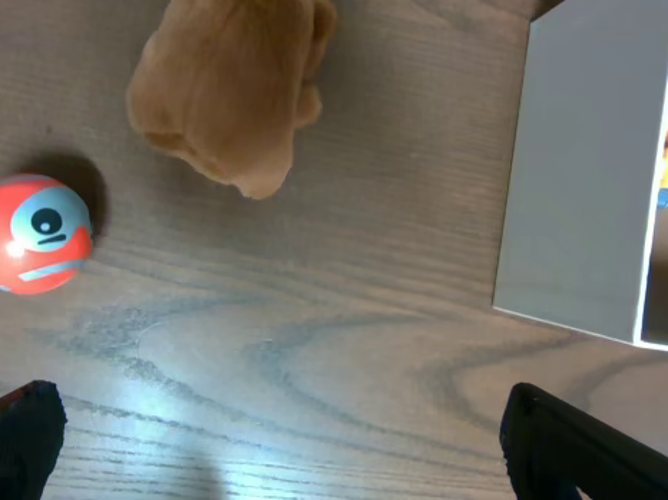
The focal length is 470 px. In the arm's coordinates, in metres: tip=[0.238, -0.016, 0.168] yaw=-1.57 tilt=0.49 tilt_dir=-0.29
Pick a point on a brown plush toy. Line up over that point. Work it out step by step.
Brown plush toy: pixel (222, 96)
Where the gripper would land: (230, 301)
Error right in the picture ≈ -0.008 m
Error up in the picture ≈ 0.097 m
Picture right, in the arm's axes = (cos(yaw), sin(yaw)) = (cos(-1.57), sin(-1.57)) = (0.001, -1.000)
Picture up, in the arm's axes = (-sin(yaw), cos(yaw)) = (1.000, 0.001)
Move = error right × picture right + error up × picture up = -0.008 × (0.001, -1.000) + 0.097 × (1.000, 0.001) = (0.097, 0.008) m
Goal = tip + move = (0.238, -0.016) + (0.097, 0.008) = (0.335, -0.008) m
Distance to move = √(0.097² + 0.008²) = 0.097 m
Lined up to begin with (within 0.02 m)? 0.097 ≥ 0.02, so no
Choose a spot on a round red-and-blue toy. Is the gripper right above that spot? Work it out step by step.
Round red-and-blue toy: pixel (25, 219)
Where the gripper would land: (230, 301)
Error right in the picture ≈ -0.095 m
Error up in the picture ≈ 0.044 m
Picture right, in the arm's axes = (cos(yaw), sin(yaw)) = (cos(-1.57), sin(-1.57)) = (0.001, -1.000)
Picture up, in the arm's axes = (-sin(yaw), cos(yaw)) = (1.000, 0.001)
Move = error right × picture right + error up × picture up = -0.095 × (0.001, -1.000) + 0.044 × (1.000, 0.001) = (0.044, 0.095) m
Goal = tip + move = (0.238, -0.016) + (0.044, 0.095) = (0.282, 0.079) m
Distance to move = √(0.044² + 0.095²) = 0.105 m
Lined up (within 0.02 m)? 0.105 ≥ 0.02, so no
